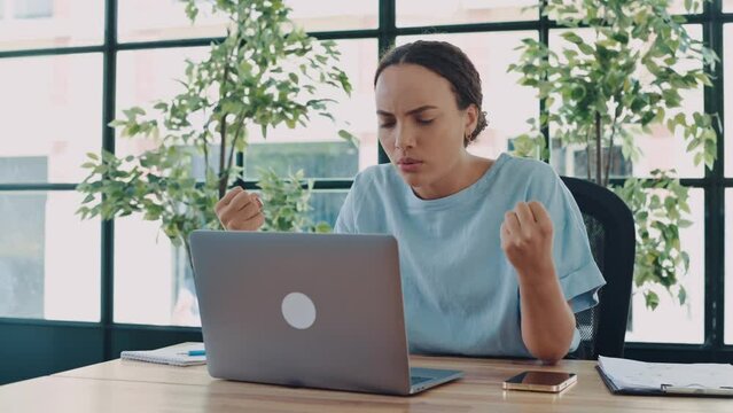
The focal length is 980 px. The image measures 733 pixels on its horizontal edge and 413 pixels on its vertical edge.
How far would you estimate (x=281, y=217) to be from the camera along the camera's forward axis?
3.28 metres

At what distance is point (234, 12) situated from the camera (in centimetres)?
335

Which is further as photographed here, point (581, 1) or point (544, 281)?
point (581, 1)

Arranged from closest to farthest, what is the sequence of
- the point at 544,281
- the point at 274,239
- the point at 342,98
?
the point at 274,239 → the point at 544,281 → the point at 342,98

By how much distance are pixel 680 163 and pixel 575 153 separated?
35 cm

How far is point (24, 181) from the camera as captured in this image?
411cm

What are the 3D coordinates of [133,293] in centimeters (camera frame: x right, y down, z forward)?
(-94, 35, 398)

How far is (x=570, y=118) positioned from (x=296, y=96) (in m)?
0.98

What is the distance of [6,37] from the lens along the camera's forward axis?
4145 mm

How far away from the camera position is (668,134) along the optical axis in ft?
11.0

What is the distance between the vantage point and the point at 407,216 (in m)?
2.00

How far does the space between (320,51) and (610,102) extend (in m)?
1.07

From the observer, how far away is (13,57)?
13.6ft

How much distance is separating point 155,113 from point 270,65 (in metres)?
0.66

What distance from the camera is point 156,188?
3.36 m

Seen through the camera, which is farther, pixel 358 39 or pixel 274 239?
pixel 358 39

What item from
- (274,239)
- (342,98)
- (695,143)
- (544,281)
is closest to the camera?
(274,239)

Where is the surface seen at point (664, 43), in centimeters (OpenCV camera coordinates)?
(89, -49, 292)

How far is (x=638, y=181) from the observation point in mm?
3082

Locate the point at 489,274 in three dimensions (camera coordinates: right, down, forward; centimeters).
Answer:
(23, 13, 184)

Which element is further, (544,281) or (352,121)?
(352,121)

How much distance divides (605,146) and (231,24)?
1424 mm

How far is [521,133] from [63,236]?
1936mm
